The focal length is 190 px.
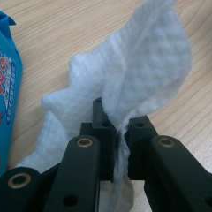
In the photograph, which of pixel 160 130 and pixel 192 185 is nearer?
pixel 192 185

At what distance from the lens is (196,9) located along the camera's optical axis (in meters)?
0.16

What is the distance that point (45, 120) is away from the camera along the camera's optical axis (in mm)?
98

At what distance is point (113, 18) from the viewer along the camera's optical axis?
153 mm

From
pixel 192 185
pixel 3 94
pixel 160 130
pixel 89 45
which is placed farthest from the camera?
pixel 89 45

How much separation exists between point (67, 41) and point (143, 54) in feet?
0.29

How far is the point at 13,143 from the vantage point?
112mm

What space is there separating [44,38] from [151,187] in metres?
0.12

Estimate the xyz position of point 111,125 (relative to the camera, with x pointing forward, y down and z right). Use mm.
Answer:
(83, 9, 2)

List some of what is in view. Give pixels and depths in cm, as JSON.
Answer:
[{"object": "white wet wipe", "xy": [130, 83], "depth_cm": 7.7}]

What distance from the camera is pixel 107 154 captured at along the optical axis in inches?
3.13

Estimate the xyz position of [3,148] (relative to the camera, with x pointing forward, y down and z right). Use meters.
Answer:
(0.094, 0.021, -0.052)

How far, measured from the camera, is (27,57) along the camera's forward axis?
13.5 cm

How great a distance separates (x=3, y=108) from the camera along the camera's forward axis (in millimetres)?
96

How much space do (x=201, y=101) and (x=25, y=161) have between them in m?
0.11

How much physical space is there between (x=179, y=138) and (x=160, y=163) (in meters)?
0.06

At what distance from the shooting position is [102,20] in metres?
0.15

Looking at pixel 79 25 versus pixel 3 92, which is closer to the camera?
pixel 3 92
